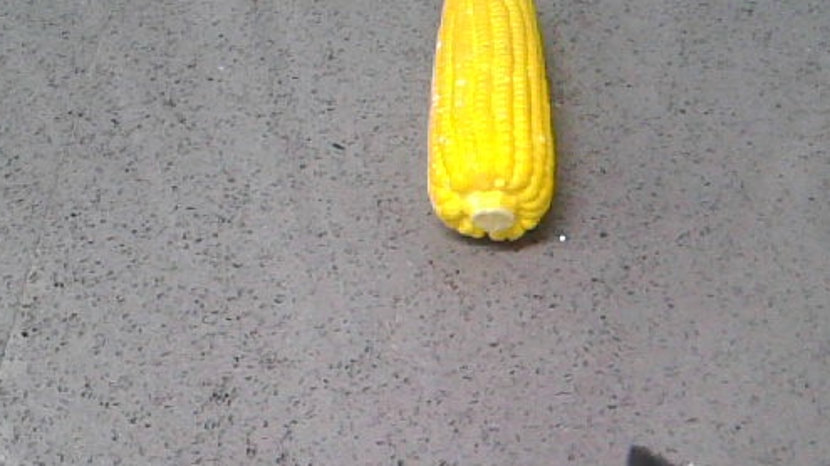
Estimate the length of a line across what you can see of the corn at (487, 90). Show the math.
Actual size ≈ 4.8 cm
Edges: (431, 90), (547, 90)
Apparent size = 547 - 431 = 116 px
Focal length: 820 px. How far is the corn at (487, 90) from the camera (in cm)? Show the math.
Depth = focal length * actual size / apparent size = 820 * 4.8 / 116 = 33.9 cm
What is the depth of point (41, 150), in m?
0.375
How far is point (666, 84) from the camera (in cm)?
40.1
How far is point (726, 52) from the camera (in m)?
0.414
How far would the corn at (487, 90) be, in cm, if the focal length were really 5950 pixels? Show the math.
Depth = focal length * actual size / apparent size = 5950 * 4.8 / 116 = 246.2 cm
